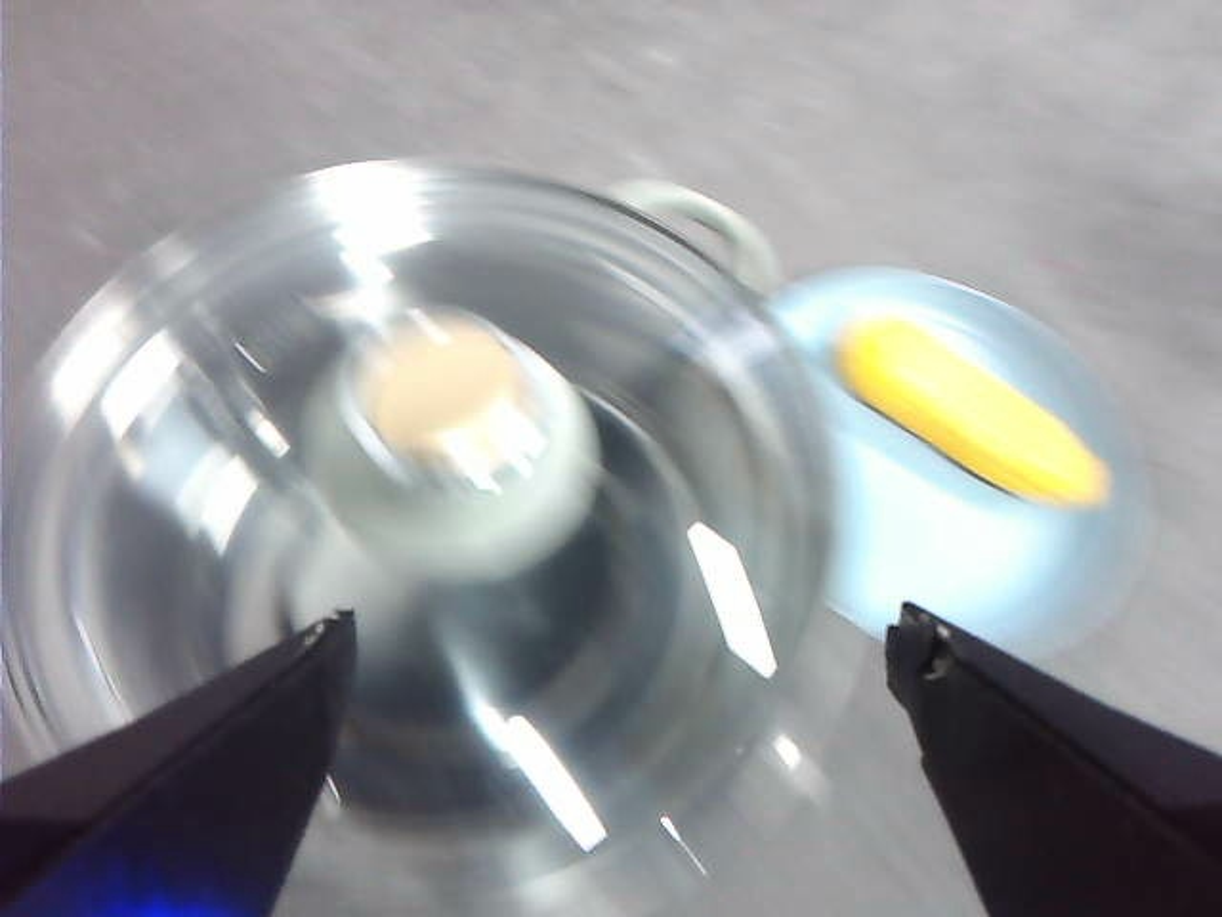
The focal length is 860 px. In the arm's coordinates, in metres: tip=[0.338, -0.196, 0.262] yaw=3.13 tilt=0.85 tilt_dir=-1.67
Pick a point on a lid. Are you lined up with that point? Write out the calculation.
Lid: at (409, 518)
Where the gripper would land if lowered straight down: (565, 812)
Gap right in the image: about -0.049 m
Gap up in the image: about 0.054 m
Image right, in the arm's axes = (cos(yaw), sin(yaw)) = (cos(3.13), sin(3.13)) = (-1.000, 0.012)
Image up, in the arm's axes = (-sin(yaw), cos(yaw)) = (-0.012, -1.000)
Move = gap right * image right + gap up * image up = -0.049 * (-1.000, 0.012) + 0.054 * (-0.012, -1.000) = (0.048, -0.055) m
Target = tip + move = (0.338, -0.196) + (0.048, -0.055) = (0.386, -0.251) m
Distance to move = sqrt(0.048^2 + (-0.055)^2) = 0.073 m
Lined up (within 0.02 m)? 0.073 >= 0.02, so no
